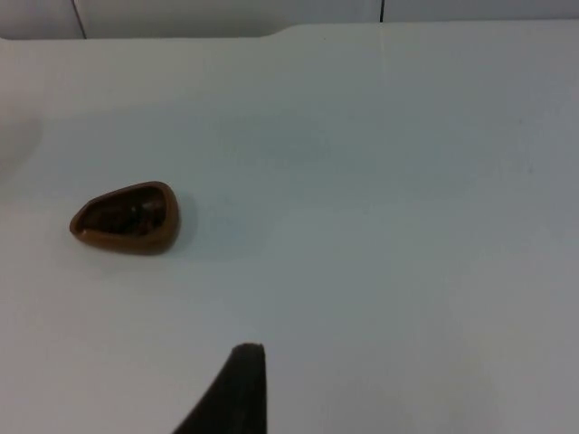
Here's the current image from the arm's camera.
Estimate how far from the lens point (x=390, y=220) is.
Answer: 50.7 cm
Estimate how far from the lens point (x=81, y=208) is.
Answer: 50.0 cm
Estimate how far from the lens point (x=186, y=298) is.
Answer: 46.0 cm
